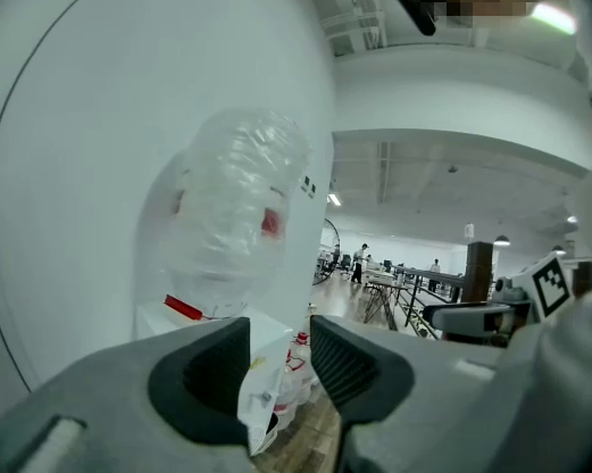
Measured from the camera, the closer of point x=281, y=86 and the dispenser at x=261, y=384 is the dispenser at x=261, y=384.
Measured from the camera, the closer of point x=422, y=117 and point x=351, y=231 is point x=422, y=117.
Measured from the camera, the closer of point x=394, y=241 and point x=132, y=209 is point x=132, y=209.
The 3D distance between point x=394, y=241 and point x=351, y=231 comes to 54.8 inches.
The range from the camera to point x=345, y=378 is 2.8 inches.
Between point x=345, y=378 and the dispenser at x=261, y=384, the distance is 14.8 inches.
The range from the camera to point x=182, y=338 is 2.9 inches.
